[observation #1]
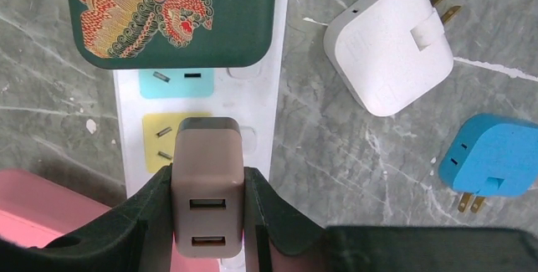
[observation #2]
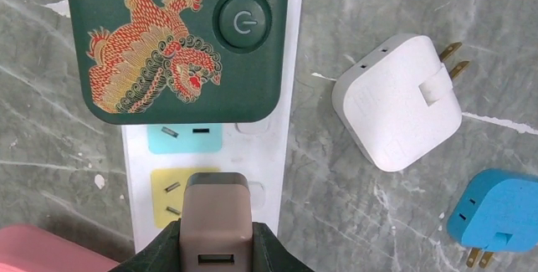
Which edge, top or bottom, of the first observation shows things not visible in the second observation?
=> Bottom
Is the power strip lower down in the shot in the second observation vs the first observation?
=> Yes
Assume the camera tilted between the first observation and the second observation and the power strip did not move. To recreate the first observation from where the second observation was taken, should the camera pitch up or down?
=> Down
